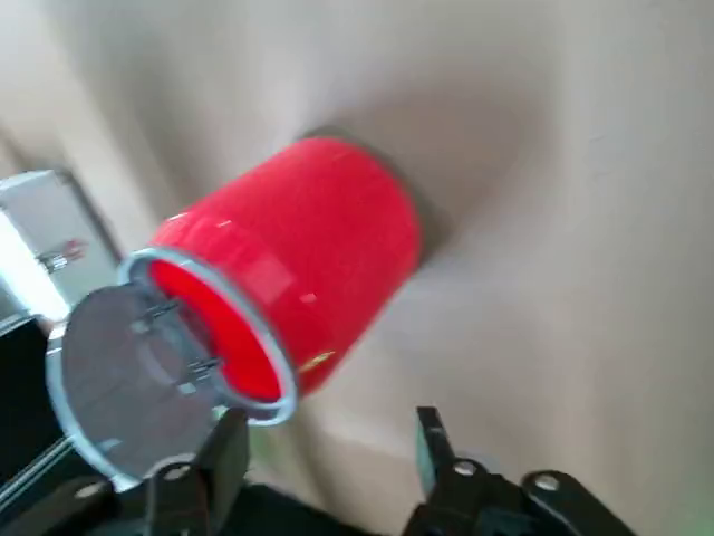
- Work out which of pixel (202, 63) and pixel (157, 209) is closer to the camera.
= pixel (202, 63)
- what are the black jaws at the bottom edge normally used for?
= gripping and picking things up
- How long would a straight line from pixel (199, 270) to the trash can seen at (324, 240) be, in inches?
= 3.4
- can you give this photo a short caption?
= open red container near a robot gripper
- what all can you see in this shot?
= a red cylindrical container with a grey rim and an open round lid, black gripper jaws, a silvery case-like object with a latch, and a pale beige surface.
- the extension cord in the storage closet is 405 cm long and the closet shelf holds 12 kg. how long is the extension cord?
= 405 cm
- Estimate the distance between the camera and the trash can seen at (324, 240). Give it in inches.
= 11.9
